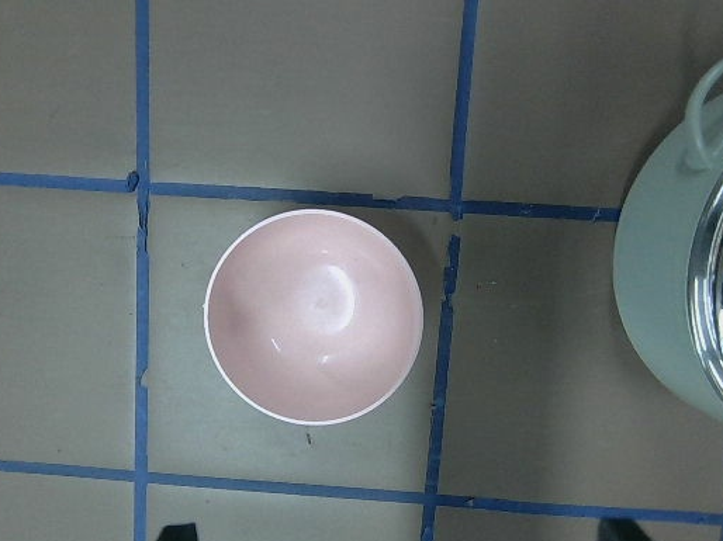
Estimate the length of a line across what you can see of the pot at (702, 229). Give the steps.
Actual size ≈ 20.5 cm
Opposite edges: (701, 80), (701, 409)
Size in pixels = 409 − 80 = 329 px
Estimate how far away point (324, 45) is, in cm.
47.6
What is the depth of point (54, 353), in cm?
52.7
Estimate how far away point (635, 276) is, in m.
0.443
